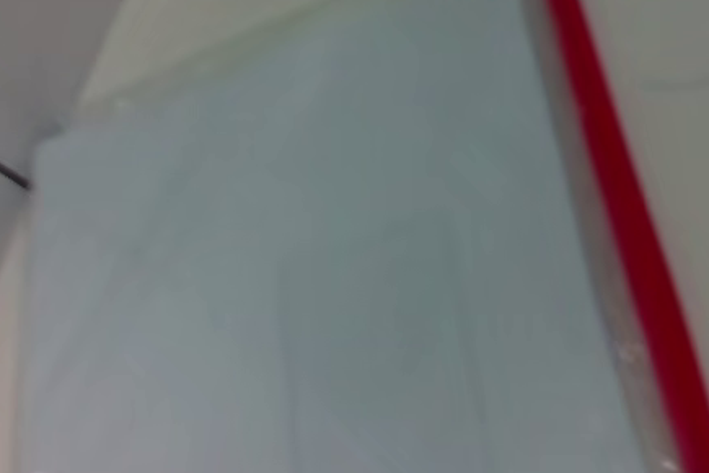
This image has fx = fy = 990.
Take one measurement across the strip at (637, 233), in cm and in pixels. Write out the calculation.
Physical span ≈ 1.1 cm
Opposite edges: (615, 240), (654, 229)
Span in the image = √((654 - 615)² + (240 - 229)²) = 41 px
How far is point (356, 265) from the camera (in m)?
0.31
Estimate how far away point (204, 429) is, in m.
0.31
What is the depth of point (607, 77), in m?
0.30
